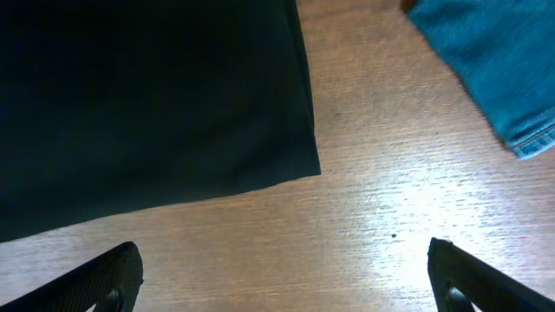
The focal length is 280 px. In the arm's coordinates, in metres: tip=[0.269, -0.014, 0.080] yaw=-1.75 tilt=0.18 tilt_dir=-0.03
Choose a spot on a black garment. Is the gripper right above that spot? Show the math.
Black garment: pixel (157, 117)
Where the gripper would land: (279, 181)
Offset right in the picture ≈ -0.076 m
Offset up in the picture ≈ 0.037 m
Picture right, in the arm's axes = (cos(yaw), sin(yaw)) = (cos(-1.75), sin(-1.75)) = (-0.178, -0.984)
Picture up, in the arm's axes = (-sin(yaw), cos(yaw)) = (0.984, -0.178)
Move = offset right × picture right + offset up × picture up = -0.076 × (-0.178, -0.984) + 0.037 × (0.984, -0.178) = (0.050, 0.068) m
Target = tip + move = (0.269, -0.014) + (0.050, 0.068) = (0.319, 0.054) m
Distance to move = √(0.050² + 0.068²) = 0.084 m
Lined up (within 0.02 m)? 0.084 ≥ 0.02, so no
